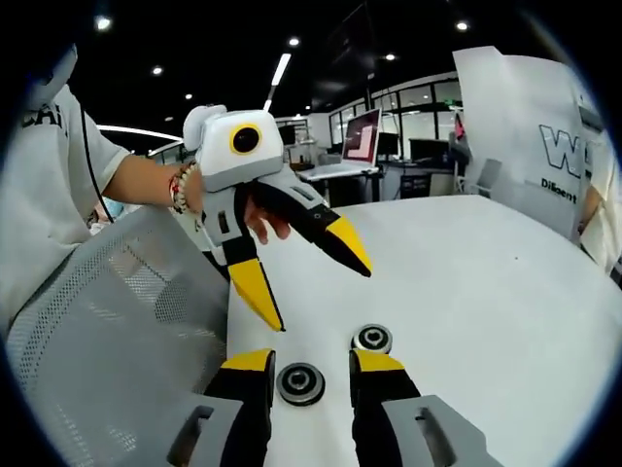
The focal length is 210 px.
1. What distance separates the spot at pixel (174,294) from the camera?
I'd say 0.216 meters.
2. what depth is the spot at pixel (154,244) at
0.216 meters, roughly.
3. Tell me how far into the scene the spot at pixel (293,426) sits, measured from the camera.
0.128 meters.
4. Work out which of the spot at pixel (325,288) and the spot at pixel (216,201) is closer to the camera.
The spot at pixel (216,201), it seems.
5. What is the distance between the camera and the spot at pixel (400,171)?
Somewhere near 1.879 meters.
